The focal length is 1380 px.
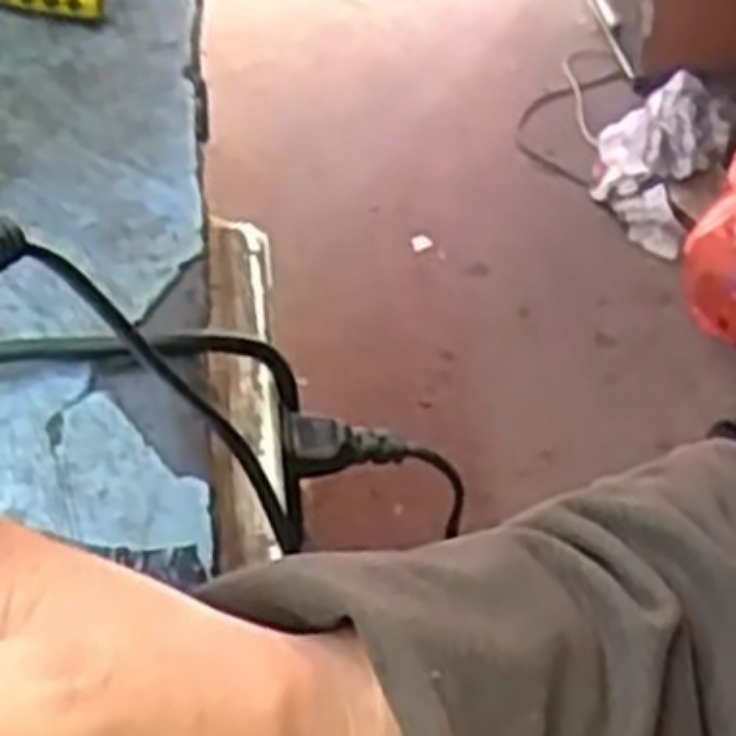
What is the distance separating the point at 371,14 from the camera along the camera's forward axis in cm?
246.1

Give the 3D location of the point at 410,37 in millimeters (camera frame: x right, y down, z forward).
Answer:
(76, -571, 2426)

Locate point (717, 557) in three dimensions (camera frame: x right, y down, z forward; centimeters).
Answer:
(9.5, 5.1, 36.6)

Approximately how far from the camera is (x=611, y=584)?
33.8 centimetres

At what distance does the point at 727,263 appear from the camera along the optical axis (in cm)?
164.5

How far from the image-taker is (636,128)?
200.1cm

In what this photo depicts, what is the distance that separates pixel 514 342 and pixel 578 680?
142.1 cm

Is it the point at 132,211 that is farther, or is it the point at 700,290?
the point at 700,290

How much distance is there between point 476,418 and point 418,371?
0.100 meters

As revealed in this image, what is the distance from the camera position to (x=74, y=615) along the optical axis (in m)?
0.254

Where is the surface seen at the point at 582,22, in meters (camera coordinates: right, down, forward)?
(0.379, -0.609, 2.449)

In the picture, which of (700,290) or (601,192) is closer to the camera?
(700,290)

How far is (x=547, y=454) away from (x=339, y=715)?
1.275 metres

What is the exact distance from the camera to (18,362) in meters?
0.429

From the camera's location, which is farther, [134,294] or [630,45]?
[630,45]

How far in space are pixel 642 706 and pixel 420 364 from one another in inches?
51.56

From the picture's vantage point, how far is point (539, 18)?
260.9 cm

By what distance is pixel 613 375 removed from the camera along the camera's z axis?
167.6cm

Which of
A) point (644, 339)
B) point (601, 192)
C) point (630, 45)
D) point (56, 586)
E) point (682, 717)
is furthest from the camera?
point (630, 45)

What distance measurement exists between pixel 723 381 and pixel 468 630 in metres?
1.448

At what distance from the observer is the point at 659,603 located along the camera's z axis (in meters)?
0.340

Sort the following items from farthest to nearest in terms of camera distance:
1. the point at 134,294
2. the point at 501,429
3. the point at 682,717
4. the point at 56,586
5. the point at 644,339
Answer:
the point at 644,339, the point at 501,429, the point at 134,294, the point at 682,717, the point at 56,586

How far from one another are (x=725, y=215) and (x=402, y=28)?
3.127ft
